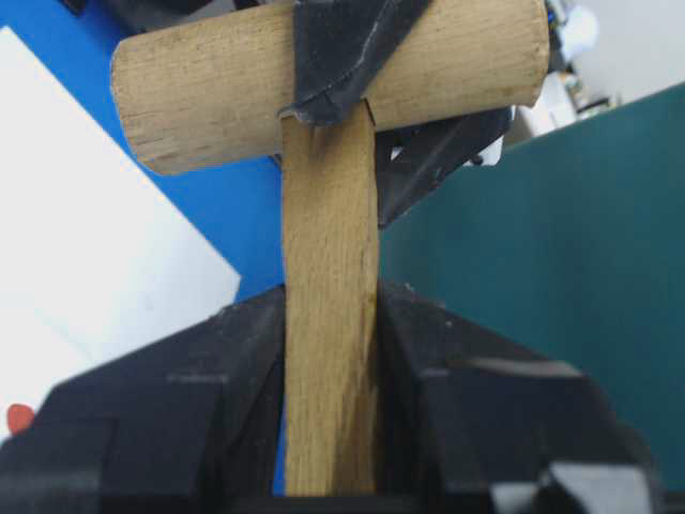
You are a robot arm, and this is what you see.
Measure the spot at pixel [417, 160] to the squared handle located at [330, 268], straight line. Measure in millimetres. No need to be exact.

Around 32mm.

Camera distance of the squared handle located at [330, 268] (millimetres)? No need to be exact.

Depth: 141mm.

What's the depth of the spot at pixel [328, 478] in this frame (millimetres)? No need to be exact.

125mm.

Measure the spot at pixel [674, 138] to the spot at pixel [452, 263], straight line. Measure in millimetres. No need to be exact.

approx 187mm

